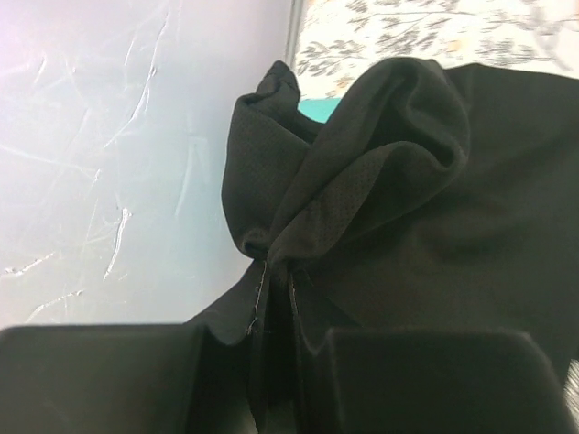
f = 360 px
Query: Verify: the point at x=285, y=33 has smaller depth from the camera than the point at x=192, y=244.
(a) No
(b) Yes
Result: a
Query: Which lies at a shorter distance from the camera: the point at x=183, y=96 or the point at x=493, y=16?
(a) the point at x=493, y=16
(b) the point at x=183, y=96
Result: a
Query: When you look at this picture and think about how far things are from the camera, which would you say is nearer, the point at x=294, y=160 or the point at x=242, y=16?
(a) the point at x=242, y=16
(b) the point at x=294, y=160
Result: b
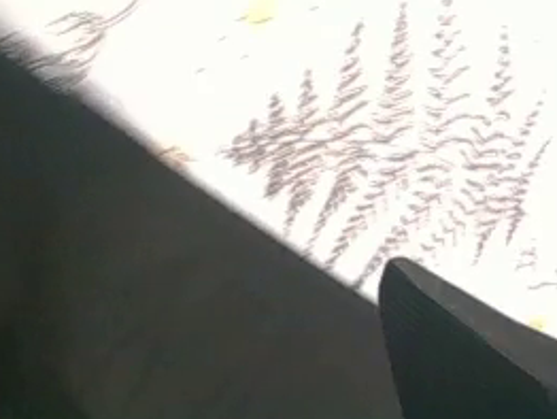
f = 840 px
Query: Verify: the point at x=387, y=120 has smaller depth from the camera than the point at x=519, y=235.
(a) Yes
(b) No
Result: a
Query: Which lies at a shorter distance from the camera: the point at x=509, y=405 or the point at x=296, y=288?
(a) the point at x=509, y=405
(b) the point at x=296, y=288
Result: a
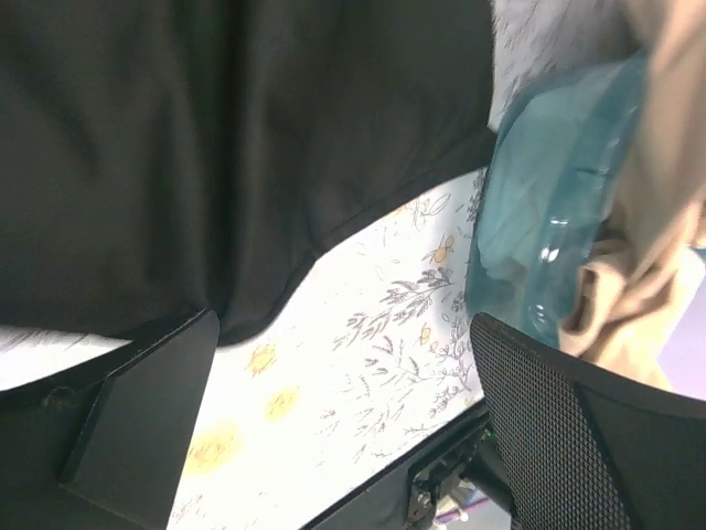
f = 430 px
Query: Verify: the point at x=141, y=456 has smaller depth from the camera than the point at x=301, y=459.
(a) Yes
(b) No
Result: a
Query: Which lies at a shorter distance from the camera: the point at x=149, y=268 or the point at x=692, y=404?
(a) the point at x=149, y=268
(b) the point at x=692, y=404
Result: b
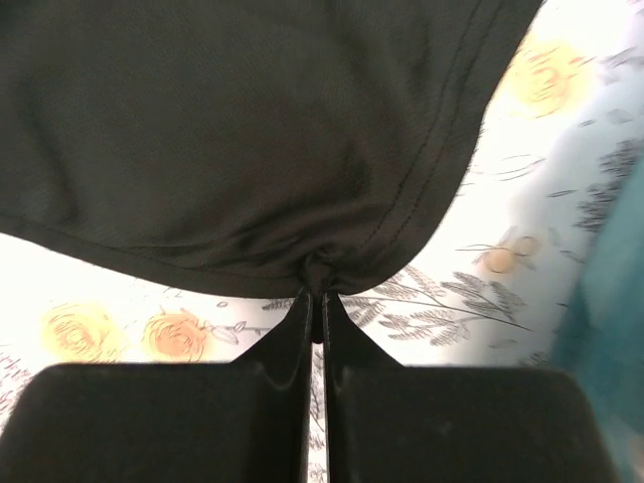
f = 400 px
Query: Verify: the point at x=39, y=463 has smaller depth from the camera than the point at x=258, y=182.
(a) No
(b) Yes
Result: b
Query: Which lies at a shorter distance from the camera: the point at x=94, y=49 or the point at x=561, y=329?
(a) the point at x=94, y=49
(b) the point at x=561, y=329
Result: a
